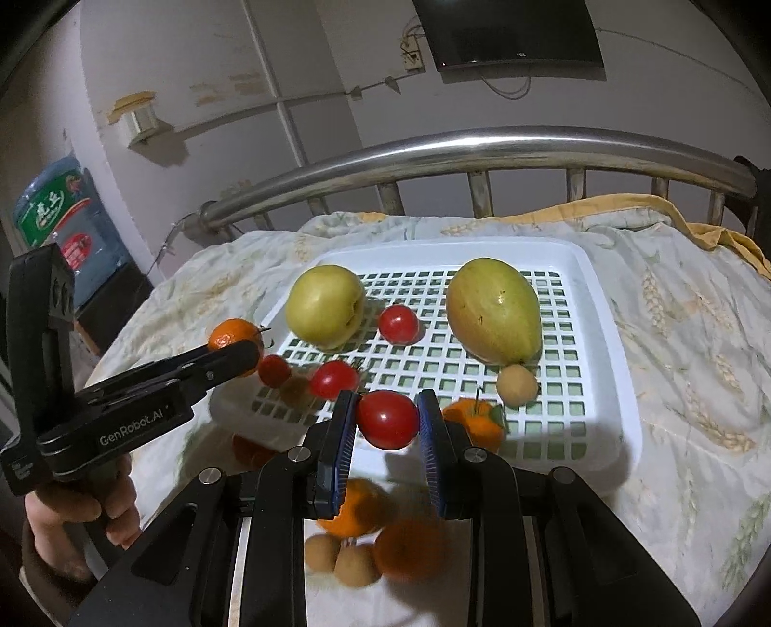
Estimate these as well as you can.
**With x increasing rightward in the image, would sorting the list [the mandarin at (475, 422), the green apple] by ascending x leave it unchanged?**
No.

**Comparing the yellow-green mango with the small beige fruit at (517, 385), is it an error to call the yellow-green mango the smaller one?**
Yes.

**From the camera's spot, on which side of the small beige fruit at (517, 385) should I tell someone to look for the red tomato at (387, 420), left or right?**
Left.

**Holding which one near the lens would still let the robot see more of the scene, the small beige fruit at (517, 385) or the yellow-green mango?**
The small beige fruit.

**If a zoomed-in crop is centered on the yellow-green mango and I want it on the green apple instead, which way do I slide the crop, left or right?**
Left.

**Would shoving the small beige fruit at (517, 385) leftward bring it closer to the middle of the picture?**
Yes.

